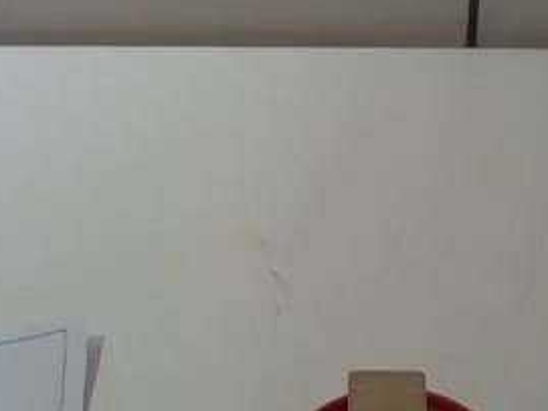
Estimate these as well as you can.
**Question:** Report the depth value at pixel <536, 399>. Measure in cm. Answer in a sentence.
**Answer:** Relative to the camera, pixel <536, 399> sits at a depth of 22.5 centimetres.

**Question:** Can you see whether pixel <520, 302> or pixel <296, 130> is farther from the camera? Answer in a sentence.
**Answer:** Depth comparison of pixel <520, 302> and pixel <296, 130>: the farther is pixel <296, 130>.

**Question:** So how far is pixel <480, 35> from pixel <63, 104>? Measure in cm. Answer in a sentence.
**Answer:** Measured point to point, pixel <480, 35> and pixel <63, 104> are 18.6 centimetres apart.

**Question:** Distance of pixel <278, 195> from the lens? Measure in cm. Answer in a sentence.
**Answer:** The z-distance from the camera to pixel <278, 195> is 29.2 centimetres.

